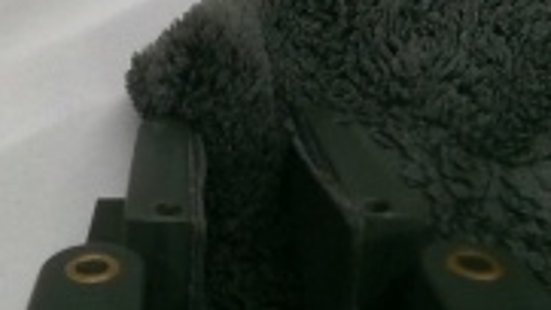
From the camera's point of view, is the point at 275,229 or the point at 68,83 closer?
the point at 275,229

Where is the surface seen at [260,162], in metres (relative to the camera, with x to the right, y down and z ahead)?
(-0.002, 0.001, 0.094)

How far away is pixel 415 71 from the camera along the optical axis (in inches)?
4.04

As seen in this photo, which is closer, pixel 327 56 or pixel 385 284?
pixel 385 284

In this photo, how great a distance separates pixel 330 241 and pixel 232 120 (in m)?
0.02

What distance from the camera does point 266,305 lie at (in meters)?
0.09

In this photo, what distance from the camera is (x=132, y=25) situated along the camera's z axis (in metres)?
0.13

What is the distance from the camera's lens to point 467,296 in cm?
6.6

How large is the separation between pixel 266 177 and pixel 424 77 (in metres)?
0.03

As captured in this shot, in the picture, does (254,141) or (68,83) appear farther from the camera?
(68,83)

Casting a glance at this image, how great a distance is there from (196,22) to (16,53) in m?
0.04

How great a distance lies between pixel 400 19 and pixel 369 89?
0.043ft

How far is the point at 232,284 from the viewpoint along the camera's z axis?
3.59 inches

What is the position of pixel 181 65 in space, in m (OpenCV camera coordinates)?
(-0.013, -0.013, 0.092)

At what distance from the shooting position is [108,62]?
0.401 ft

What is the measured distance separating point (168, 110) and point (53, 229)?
0.104 ft

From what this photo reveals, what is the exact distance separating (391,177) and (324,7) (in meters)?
0.04

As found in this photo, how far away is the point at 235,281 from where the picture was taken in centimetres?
9.1

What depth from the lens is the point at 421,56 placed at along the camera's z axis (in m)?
0.10

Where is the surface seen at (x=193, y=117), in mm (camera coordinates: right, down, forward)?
(-12, -5, 93)

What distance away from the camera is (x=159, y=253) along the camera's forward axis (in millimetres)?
71
